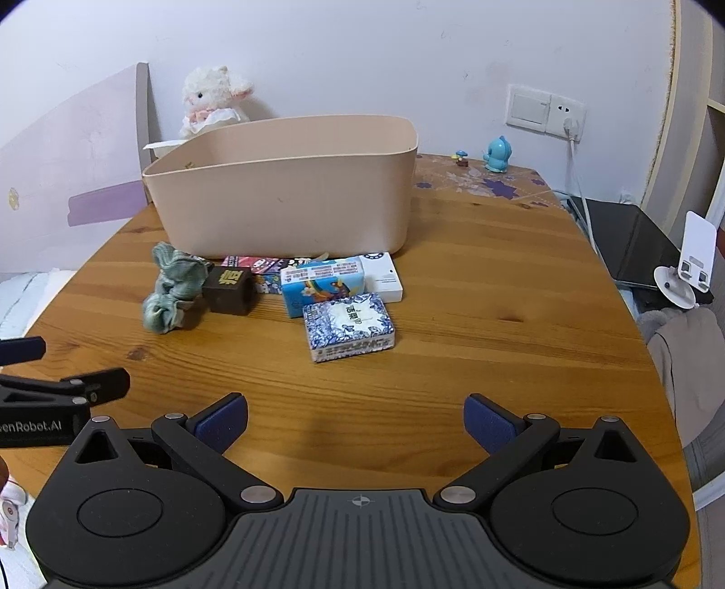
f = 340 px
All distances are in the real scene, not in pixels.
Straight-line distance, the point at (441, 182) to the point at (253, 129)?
They're about 309 mm apart.

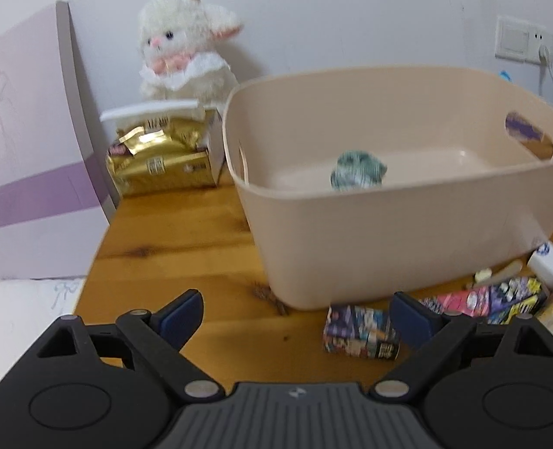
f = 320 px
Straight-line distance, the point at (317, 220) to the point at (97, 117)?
They're about 573 mm apart.

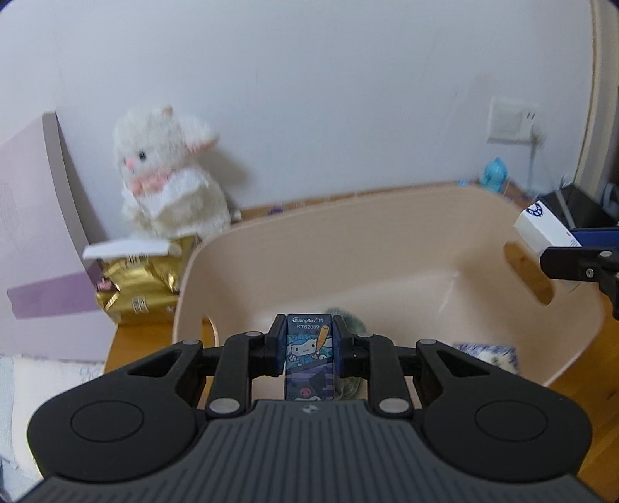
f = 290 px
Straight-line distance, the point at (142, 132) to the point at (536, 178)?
They're about 811 mm apart.

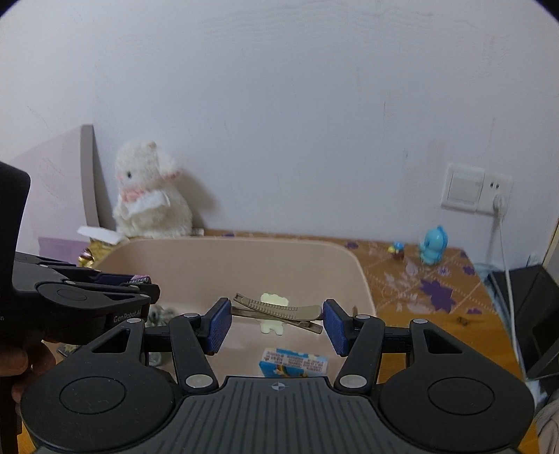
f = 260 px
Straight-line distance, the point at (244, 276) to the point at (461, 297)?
They're about 349 mm apart.

